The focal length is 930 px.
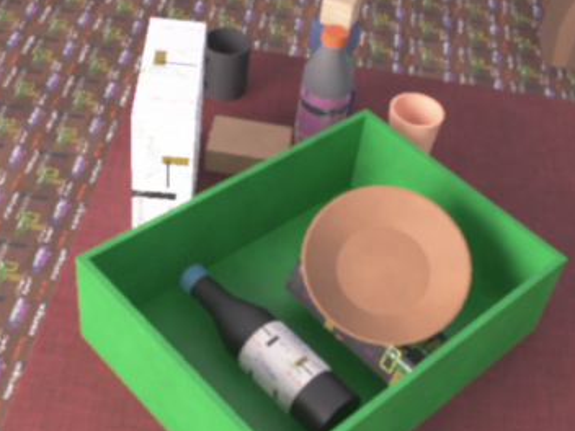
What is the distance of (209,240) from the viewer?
103.0 cm

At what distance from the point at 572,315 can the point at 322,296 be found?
328 mm

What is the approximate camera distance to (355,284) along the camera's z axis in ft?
3.148

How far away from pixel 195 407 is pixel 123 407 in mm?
122

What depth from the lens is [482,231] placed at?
3.397ft

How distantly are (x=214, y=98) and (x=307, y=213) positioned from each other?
243 mm

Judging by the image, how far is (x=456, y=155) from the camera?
1.254m

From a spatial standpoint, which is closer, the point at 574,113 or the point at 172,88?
the point at 172,88

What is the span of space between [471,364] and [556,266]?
5.32 inches

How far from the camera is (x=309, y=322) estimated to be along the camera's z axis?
1.021 m

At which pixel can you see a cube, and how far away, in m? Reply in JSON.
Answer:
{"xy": [340, 7], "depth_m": 1.155}

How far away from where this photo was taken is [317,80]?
1108mm

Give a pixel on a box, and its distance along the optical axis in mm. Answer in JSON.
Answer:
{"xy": [244, 144], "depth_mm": 1168}

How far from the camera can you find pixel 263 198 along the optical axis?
1.055 metres

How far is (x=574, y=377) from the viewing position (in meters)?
1.008

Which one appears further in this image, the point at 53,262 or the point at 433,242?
the point at 53,262

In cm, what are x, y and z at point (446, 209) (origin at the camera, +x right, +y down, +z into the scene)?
(18.4, -0.7, 106.6)

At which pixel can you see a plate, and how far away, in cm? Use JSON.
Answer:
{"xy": [386, 265], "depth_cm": 97.1}

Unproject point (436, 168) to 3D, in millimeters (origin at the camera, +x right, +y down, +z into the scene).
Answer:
(170, -53, 1049)
